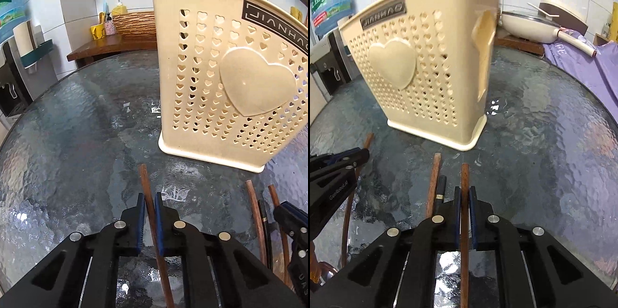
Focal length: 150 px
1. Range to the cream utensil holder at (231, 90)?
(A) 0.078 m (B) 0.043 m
(A) 0.078 m
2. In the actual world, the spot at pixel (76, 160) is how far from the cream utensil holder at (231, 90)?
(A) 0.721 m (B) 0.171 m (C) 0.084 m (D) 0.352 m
(B) 0.171 m
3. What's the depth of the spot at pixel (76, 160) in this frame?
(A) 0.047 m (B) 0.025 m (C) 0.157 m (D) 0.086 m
(C) 0.157 m
